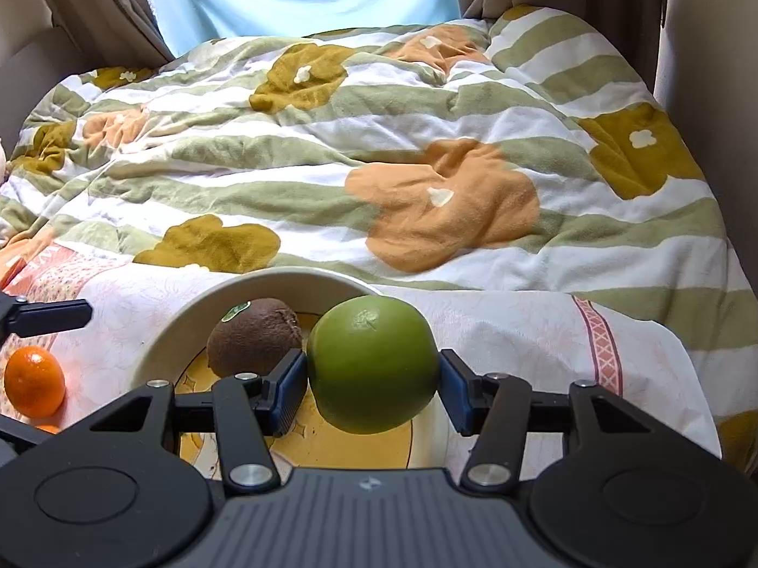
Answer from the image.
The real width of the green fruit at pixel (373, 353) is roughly 1.7 in.
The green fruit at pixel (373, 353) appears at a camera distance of 4.8 in.
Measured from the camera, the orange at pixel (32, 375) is 9.1 in away.
